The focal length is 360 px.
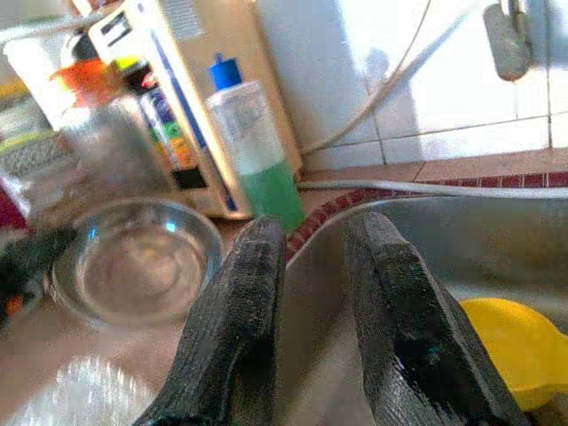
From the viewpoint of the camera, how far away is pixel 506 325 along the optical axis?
32.8cm

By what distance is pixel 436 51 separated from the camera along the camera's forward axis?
385 millimetres

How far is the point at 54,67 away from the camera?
0.54m

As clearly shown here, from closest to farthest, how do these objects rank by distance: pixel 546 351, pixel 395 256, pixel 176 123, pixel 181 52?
pixel 395 256 < pixel 546 351 < pixel 181 52 < pixel 176 123

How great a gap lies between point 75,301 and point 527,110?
18.54 inches

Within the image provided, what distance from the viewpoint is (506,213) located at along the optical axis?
13.30 inches

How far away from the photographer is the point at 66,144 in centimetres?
44.9

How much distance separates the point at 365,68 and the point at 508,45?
0.554ft

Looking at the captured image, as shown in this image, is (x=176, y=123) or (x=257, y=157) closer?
(x=257, y=157)

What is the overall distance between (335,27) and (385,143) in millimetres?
158

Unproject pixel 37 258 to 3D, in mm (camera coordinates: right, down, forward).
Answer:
(-204, 41, 294)

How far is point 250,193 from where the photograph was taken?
15.47 inches

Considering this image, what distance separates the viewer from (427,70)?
1.311 feet

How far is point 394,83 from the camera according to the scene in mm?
425

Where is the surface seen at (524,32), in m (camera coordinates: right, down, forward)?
(0.207, -0.152, 0.303)

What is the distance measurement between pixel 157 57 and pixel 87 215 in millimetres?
183

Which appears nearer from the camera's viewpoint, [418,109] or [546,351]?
[546,351]

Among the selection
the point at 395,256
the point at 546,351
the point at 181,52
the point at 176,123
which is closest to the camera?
the point at 395,256

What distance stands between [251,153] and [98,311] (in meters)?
0.20

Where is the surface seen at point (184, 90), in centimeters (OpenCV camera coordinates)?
(-10.8, -12.9, 38.6)

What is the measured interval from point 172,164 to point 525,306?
0.42 m

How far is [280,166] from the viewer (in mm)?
387

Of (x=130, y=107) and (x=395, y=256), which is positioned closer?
(x=395, y=256)
